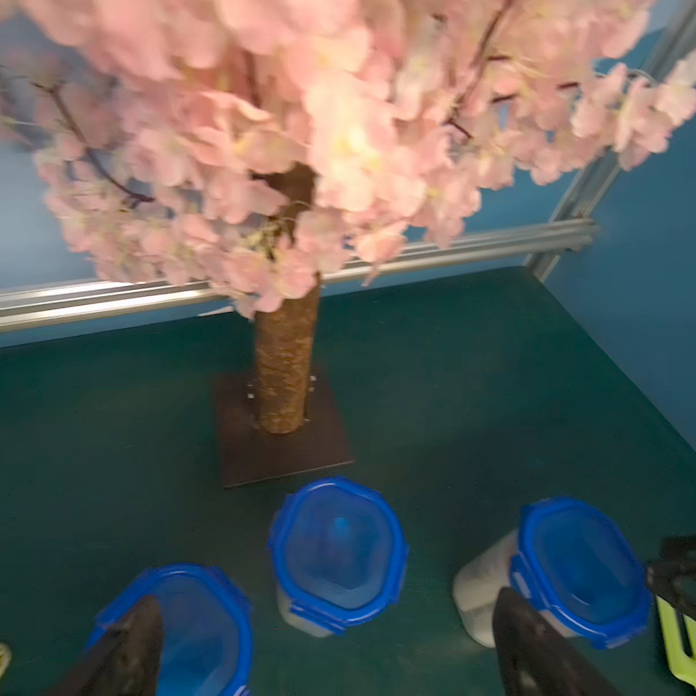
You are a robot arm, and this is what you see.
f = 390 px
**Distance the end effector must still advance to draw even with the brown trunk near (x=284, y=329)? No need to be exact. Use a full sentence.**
Counting only the direction the gripper points, the brown trunk near (x=284, y=329) is ahead of the jaw tips by 9 in.

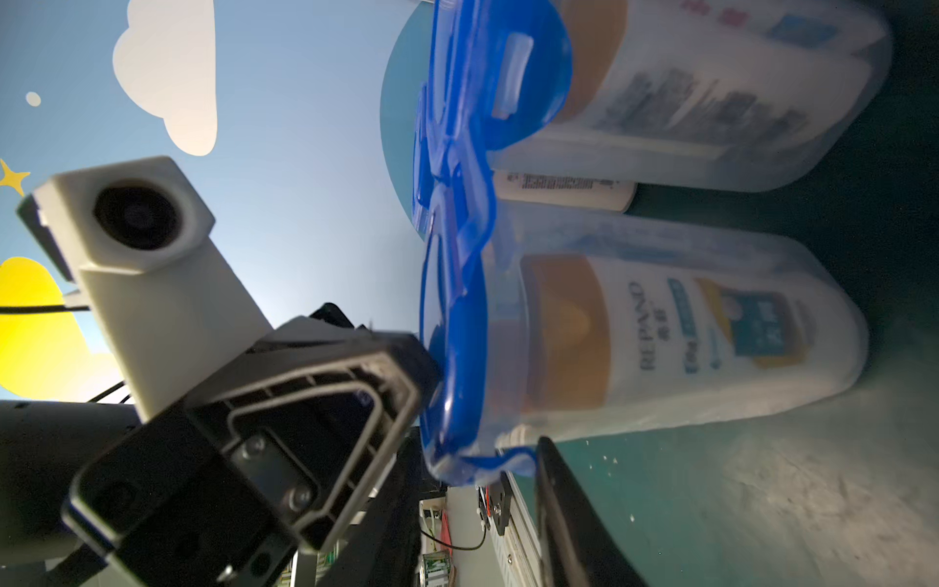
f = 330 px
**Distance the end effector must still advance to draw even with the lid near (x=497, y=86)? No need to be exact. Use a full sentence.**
Counting only the direction the gripper points, the lid near (x=497, y=86) is ahead of the jaw tips by 1 in.

